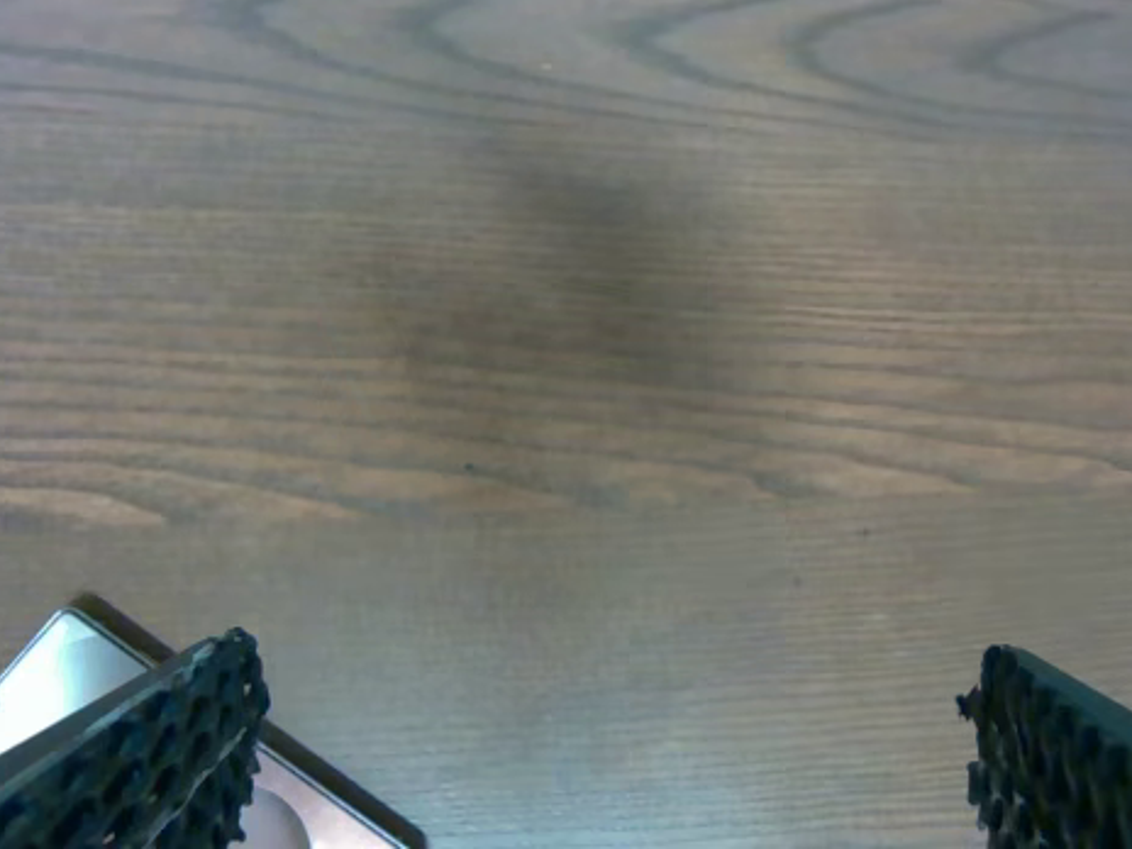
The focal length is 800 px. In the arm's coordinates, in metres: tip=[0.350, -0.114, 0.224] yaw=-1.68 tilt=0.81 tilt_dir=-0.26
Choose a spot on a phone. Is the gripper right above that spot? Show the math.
Phone: at (313, 811)
Where the gripper would land: (537, 693)
Gap right in the image ≈ -0.077 m
Gap up in the image ≈ -0.041 m
Image right, in the arm's axes = (cos(yaw), sin(yaw)) = (cos(-1.68), sin(-1.68)) = (-0.109, -0.994)
Image up, in the arm's axes = (-sin(yaw), cos(yaw)) = (0.994, -0.109)
Move = gap right × image right + gap up × image up = -0.077 × (-0.109, -0.994) + (-0.041) × (0.994, -0.109) = (-0.032, 0.081) m
New position = tip + move = (0.350, -0.114) + (-0.032, 0.081) = (0.318, -0.033) m
Distance to move = √((-0.032)² + 0.081²) = 0.087 m
Lined up (within 0.02 m)? 0.087 ≥ 0.02, so no
